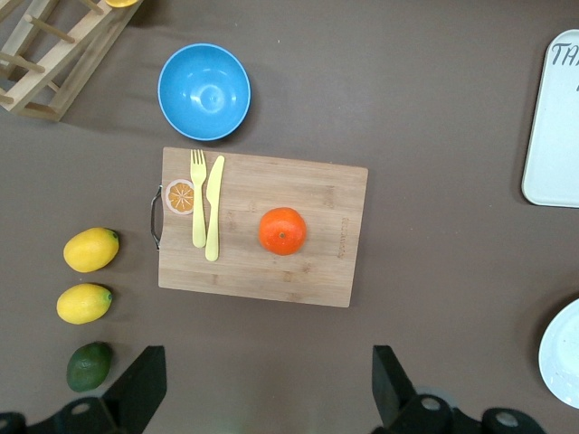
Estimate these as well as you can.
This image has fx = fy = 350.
How far is the spot at (17, 142) from where the picture was taken in m? Digits only. 0.571
Does the gap between the lens and the spot at (188, 239) exceed 0.33 meters? Yes
Please estimate how far the spot at (202, 303) lies from the spot at (17, 142). Report lengths in m. Digits only. 0.403
In this photo, does the spot at (202, 303) lie less than 0.5 meters from the point the shot was taken from? No
Camera-to-spot at (228, 327) range in m? Digits only. 0.620
What's the 3D distance the spot at (360, 221) to the spot at (228, 327) in m? Digits only. 0.296
Say the depth of the spot at (360, 221). Report lengths in m. Digits only. 0.572
Find out if the spot at (515, 243) is farther than 0.3 meters from the camera Yes
